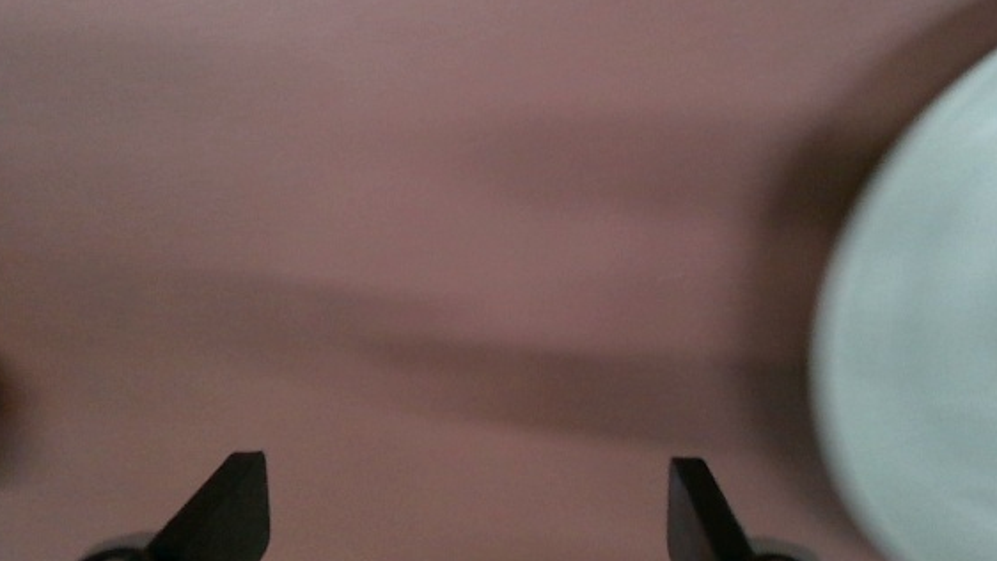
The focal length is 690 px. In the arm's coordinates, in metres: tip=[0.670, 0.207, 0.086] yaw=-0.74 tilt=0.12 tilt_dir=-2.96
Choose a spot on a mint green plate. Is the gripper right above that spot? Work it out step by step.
Mint green plate: at (949, 309)
Going straight down, the gripper lands at: (505, 333)
Gap right in the picture ≈ 0.152 m
Gap up in the picture ≈ 0.014 m
Picture right, in the arm's axes = (cos(yaw), sin(yaw)) = (cos(-0.74), sin(-0.74)) = (0.738, -0.674)
Picture up, in the arm's axes = (-sin(yaw), cos(yaw)) = (0.674, 0.738)
Move = gap right × picture right + gap up × picture up = 0.152 × (0.738, -0.674) + 0.014 × (0.674, 0.738) = (0.122, -0.092) m
Goal = tip + move = (0.670, 0.207) + (0.122, -0.092) = (0.792, 0.115) m
Length of the move = √(0.122² + (-0.092)²) = 0.153 m
Lined up (within 0.02 m)? 0.153 ≥ 0.02, so no
